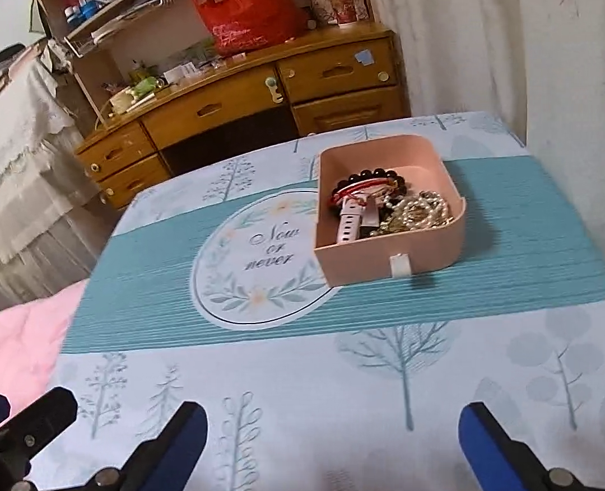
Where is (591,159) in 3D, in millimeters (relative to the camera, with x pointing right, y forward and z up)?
(275, 241, 103)

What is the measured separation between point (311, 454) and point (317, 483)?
2.2 cm

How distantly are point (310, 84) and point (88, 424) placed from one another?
0.996 metres

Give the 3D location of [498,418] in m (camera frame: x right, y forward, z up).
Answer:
(0.131, 0.179, -0.111)

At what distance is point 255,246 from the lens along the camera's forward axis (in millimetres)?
383

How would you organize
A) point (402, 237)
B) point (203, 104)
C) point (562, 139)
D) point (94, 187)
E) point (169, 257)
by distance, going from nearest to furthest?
point (402, 237)
point (562, 139)
point (169, 257)
point (203, 104)
point (94, 187)

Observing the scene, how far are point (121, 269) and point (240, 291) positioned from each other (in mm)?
240

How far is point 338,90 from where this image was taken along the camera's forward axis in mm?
976

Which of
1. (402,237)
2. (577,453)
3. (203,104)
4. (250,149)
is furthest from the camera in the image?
(250,149)

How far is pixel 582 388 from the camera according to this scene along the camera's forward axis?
6.58 inches

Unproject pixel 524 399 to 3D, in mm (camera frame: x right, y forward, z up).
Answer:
(153, 182, -100)

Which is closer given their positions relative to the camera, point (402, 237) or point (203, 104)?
point (402, 237)

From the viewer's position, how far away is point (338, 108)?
102.1cm

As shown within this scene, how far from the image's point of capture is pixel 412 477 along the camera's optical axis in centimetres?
17.2

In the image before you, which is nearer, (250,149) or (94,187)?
(250,149)

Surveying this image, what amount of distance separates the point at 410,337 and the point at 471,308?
0.057 metres

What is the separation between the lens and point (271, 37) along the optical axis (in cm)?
101.8

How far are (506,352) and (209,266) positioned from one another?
1.039 feet

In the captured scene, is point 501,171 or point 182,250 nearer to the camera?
point 501,171

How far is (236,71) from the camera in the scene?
94.6 centimetres

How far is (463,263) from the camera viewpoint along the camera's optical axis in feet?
0.920

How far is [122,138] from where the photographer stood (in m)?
1.083

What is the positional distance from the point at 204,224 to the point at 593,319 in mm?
456
